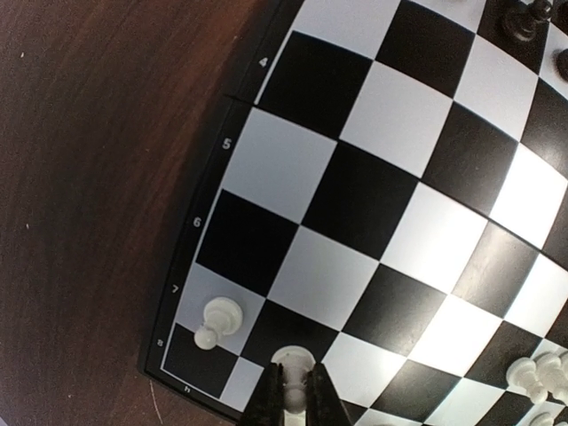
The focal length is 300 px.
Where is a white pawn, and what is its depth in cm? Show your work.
Location: (217, 319)
Opposite edges: (202, 318), (236, 331)
Apparent size = √((236 - 202)² + (331 - 318)²) = 36 px
Actual size ≈ 1.4 cm
Distance = focal length × actual size / apparent size = 300 × 1.4 / 36 = 11.7 cm
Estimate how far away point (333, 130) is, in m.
0.099
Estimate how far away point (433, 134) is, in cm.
9.3
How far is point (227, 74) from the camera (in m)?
0.116
